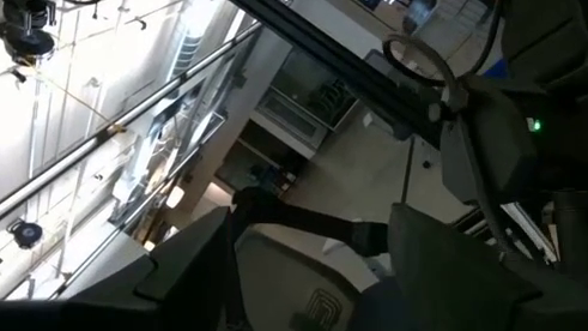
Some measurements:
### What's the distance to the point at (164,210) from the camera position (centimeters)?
About 509.9 centimeters from the camera.

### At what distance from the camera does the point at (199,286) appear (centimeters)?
It's roughly 7.4 centimeters from the lens.

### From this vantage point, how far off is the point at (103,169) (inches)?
Depth: 181.5 inches.

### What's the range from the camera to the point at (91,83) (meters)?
It's roughly 3.526 meters from the lens.

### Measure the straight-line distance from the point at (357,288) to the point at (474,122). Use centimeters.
approx 173.7 centimeters

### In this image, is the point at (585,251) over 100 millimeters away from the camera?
Yes

